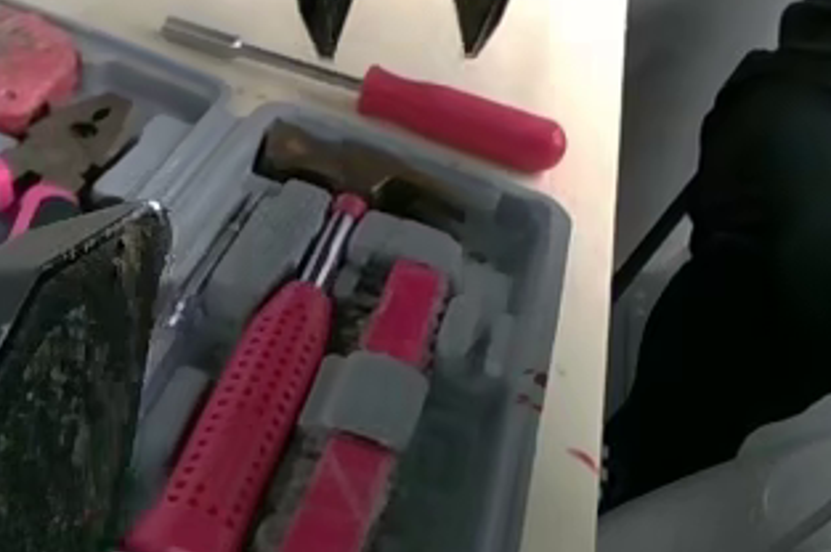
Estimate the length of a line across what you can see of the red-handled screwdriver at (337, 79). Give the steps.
Physical size ≈ 17.0 cm
Endpoints: (165, 22), (560, 154)
Size in pixels = √((560 − 165)² + (154 − 22)²) = 416 px
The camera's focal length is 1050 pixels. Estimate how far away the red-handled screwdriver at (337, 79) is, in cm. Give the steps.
Depth = focal length × physical size / size in pixels = 1050 × 17.0 / 416 = 42.9 cm
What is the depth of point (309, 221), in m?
0.323
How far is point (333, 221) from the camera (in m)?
0.327
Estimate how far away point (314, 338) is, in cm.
27.9
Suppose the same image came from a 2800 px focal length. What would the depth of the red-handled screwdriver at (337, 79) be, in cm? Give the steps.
Depth = focal length × physical size / size in pixels = 2800 × 17.0 / 416 = 114.4 cm
